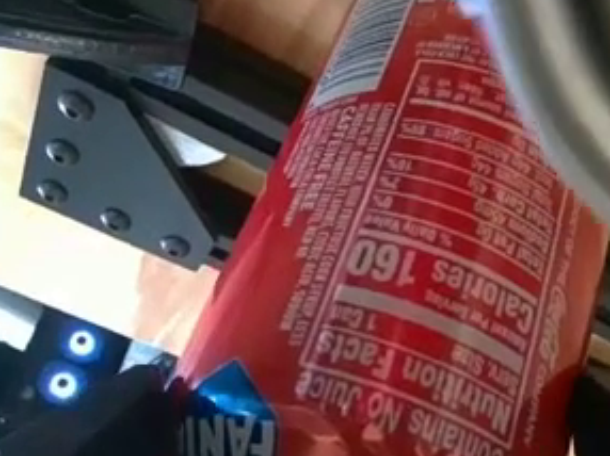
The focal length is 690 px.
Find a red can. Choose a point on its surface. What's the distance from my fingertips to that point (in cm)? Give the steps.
Where the fingertips would meet: pixel (370, 393), depth ≈ 11.0 cm
Red can: pixel (382, 361), depth ≈ 9.2 cm
Ahead = object depth - fingertip depth = 9.2 - 11.0 = -1.8 cm
Right of the fingertips ≈ 0.0 cm
Down from the fingertips ≈ -0.7 cm
Distance = √(ahead² + right² + down²) = √((-1.8)² + 0.0² + (-0.7)²) = 1.9 cm
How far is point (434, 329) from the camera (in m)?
0.095
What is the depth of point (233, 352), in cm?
9.8
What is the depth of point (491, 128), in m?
0.108
